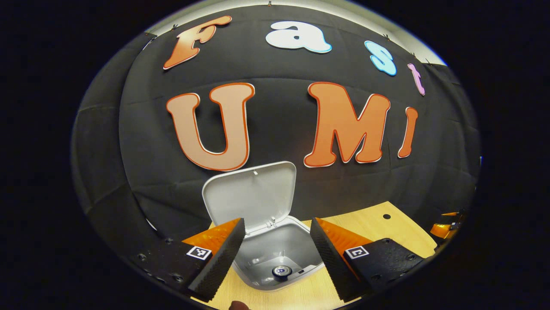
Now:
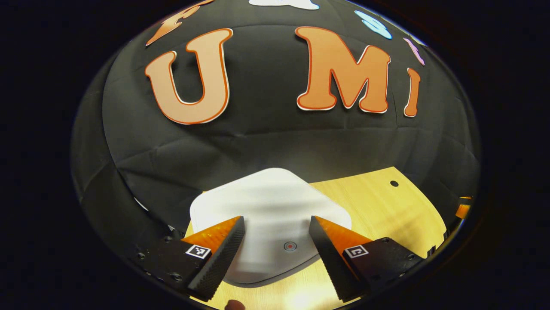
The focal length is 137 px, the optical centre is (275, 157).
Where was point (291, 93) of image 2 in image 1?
[299, 152]
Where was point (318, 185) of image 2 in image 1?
hidden
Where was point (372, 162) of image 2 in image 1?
[366, 201]
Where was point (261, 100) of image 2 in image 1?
[275, 157]
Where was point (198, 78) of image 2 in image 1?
[222, 131]
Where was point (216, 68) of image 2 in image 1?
[239, 127]
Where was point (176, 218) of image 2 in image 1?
hidden
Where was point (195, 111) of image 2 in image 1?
[217, 160]
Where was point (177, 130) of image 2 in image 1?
[197, 171]
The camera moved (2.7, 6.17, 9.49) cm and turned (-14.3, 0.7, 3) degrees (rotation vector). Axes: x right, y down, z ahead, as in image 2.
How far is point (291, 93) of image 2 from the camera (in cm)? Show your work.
Same point in image 1: (299, 152)
Lens distortion: too large to triangulate
Estimated depth: about 32.7 cm
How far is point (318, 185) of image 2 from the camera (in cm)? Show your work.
Same point in image 1: hidden, so can't triangulate
Estimated depth: about 59.6 cm
